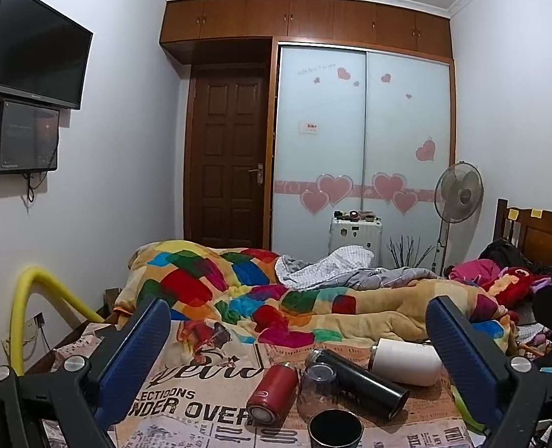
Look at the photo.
- How far is the red flask at <273, 393> from where the picture was taken (m)? Roughly is fine.
- 0.4m
- I'm trying to tell which is farther from the camera, the black flask at <358, 383> or the fan at <458, 200>.
- The fan
- Less than 0.6m between the lens and the small black cup at <335, 435>?
- Yes
- Calculate the distance from the spot at pixel <298, 48> to the red flask at <273, 393>. (in m) Roughly is fine.
- 2.4m
